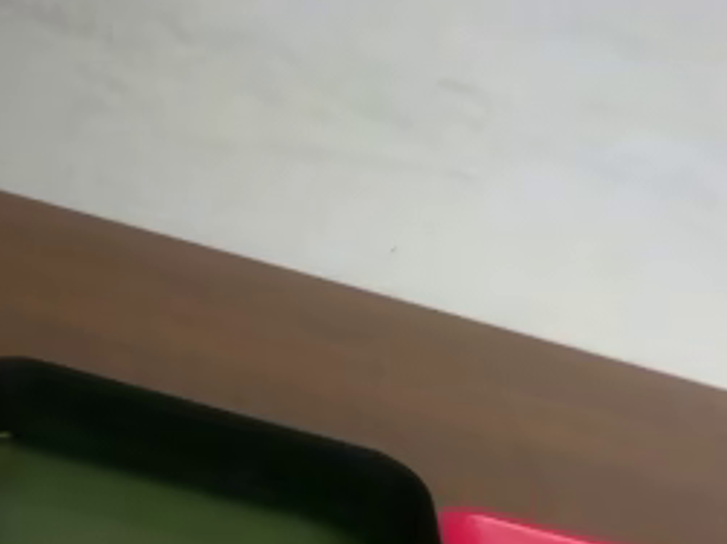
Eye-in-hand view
foreground pick, the spot at pixel (690, 247) vs the spot at pixel (464, 496): the spot at pixel (464, 496)
the spot at pixel (4, 41) camera range: 56.7 centimetres
the spot at pixel (21, 186) z distance from camera: 60.4 centimetres
sensor-to-spot at pixel (572, 96) distance: 62.1 centimetres
